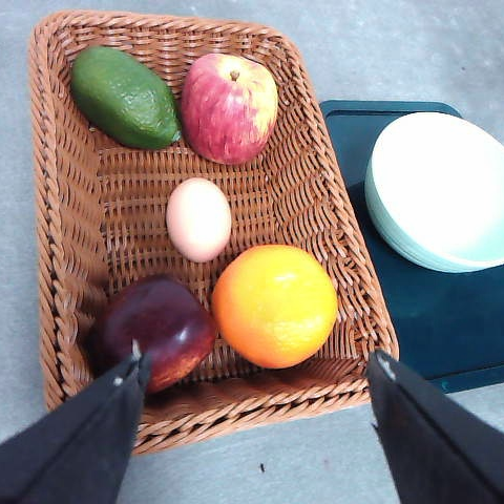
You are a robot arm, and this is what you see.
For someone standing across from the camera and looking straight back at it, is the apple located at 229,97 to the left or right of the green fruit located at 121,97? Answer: left
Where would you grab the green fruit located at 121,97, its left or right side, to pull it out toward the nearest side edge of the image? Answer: left
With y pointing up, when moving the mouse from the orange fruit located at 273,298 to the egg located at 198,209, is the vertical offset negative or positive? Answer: positive
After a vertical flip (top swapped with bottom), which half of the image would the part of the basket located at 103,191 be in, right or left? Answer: left
